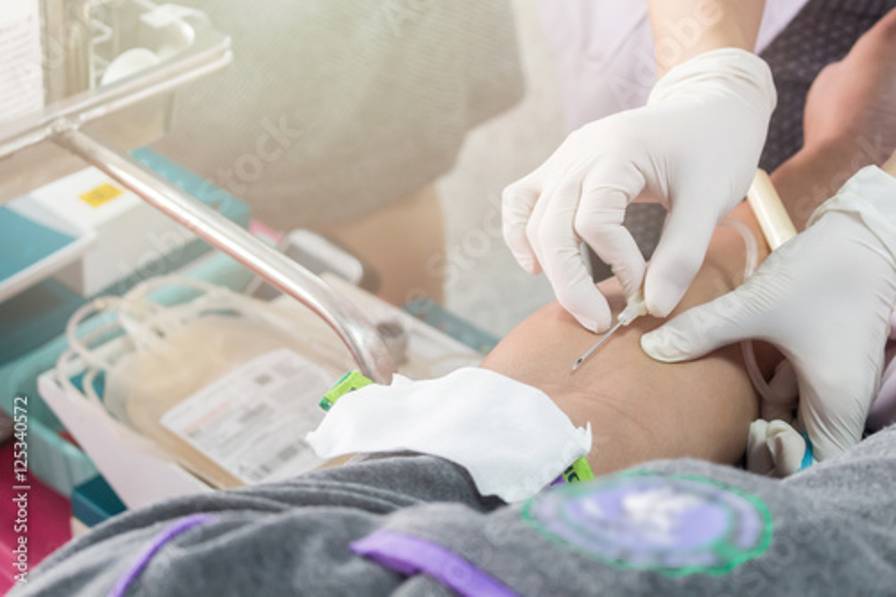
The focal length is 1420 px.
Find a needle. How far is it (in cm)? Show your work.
Position in the image: (620, 321)
Opposite edges: (572, 368), (642, 300)
Apparent size = √((642 - 572)² + (368 - 300)²) = 98 px
Actual size ≈ 4.9 cm
Distance = focal length · actual size / apparent size = 1420 · 4.9 / 98 = 71.0 cm
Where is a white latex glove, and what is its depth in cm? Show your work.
Position in the image: (637, 160)
Opposite edges: (547, 275), (766, 70)
Apparent size = √((766 - 547)² + (275 - 70)²) = 300 px
Actual size ≈ 14.9 cm
Distance = focal length · actual size / apparent size = 1420 · 14.9 / 300 = 70.5 cm
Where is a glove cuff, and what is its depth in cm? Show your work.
Position in the image: (726, 74)
Opposite edges: (660, 79), (773, 79)
Apparent size = 773 - 660 = 113 px
Actual size ≈ 6.0 cm
Distance = focal length · actual size / apparent size = 1420 · 6.0 / 113 = 75.4 cm
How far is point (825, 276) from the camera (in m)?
0.699
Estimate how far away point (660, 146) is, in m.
0.703
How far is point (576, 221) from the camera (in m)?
0.693
